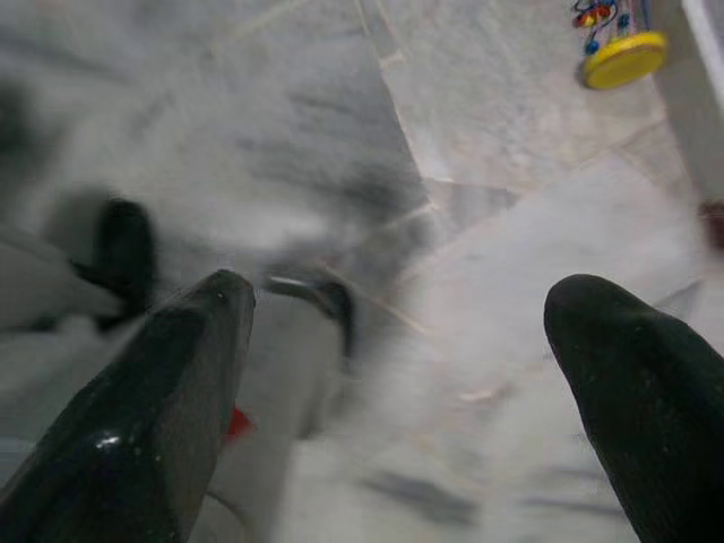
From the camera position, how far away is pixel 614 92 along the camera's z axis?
58.9 centimetres

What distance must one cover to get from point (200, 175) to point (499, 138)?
394mm

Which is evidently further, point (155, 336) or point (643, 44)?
point (643, 44)

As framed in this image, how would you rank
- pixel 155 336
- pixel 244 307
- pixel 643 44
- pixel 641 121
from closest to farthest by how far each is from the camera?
pixel 155 336
pixel 244 307
pixel 643 44
pixel 641 121

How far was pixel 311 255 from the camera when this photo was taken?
0.611m

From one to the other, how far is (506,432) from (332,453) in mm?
239

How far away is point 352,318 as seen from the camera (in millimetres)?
616

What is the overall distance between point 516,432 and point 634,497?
0.608 m

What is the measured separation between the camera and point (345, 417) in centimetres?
62.5

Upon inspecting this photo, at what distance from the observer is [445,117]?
59.6cm

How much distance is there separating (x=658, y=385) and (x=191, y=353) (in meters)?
0.067

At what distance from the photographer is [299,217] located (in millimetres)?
607

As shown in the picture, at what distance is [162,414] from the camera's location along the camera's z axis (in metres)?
0.059

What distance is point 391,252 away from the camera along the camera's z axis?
1.997 ft

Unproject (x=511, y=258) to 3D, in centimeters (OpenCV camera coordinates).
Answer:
(19.9, -1.1, 60.7)

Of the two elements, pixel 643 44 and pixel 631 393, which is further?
pixel 643 44

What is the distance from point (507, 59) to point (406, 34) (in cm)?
13.3

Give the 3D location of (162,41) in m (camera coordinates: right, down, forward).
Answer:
(-0.257, -0.292, 0.593)

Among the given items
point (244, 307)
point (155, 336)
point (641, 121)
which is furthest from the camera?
point (641, 121)

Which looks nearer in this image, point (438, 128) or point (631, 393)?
point (631, 393)

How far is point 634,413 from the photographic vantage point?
70 mm

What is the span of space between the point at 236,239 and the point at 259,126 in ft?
0.495

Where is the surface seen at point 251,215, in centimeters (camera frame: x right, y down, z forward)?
(-14.4, -6.8, 60.8)
